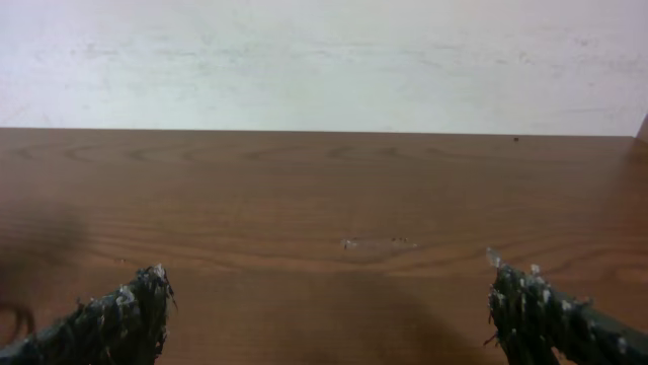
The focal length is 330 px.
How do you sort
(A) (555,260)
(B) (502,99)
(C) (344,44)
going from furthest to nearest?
(B) (502,99) → (C) (344,44) → (A) (555,260)

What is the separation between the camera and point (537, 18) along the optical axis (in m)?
0.511

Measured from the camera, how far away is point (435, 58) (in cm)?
54.6

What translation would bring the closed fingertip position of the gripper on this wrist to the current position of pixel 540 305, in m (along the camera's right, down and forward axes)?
(0.050, -0.006, -0.021)

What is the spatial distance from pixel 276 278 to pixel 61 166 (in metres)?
0.419

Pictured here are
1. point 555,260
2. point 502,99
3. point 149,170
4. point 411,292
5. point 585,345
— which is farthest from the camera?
point 502,99

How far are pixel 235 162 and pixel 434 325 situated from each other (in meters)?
0.365

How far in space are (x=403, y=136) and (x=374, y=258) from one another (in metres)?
0.321

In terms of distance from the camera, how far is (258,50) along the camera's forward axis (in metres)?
0.550

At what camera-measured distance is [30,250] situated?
0.345 meters

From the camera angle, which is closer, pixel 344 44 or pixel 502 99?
pixel 344 44

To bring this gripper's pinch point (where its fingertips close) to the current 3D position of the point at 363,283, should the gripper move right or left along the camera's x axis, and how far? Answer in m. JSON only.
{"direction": "right", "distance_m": 0.041}

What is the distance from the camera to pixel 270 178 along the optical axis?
1.551ft

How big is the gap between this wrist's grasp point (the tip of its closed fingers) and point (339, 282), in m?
0.226

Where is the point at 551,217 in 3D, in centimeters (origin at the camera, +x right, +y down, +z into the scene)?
(28.1, 4.5, 39.8)

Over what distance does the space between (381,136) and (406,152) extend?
2.78 inches

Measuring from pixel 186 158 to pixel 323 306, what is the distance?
0.351 m

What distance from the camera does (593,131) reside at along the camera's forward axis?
0.600 meters

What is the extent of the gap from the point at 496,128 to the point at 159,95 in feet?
2.039

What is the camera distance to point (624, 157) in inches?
20.90

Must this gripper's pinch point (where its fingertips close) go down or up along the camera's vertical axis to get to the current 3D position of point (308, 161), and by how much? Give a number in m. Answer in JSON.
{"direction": "up", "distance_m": 0.065}

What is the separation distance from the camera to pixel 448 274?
321 mm

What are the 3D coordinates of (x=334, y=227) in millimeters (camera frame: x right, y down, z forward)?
(16, 54, 381)

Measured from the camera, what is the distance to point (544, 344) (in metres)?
0.078

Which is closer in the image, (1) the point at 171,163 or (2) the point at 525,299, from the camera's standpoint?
(2) the point at 525,299

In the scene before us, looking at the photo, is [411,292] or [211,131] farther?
[211,131]

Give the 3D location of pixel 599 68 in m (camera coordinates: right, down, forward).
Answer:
(0.467, -0.188, 0.544)
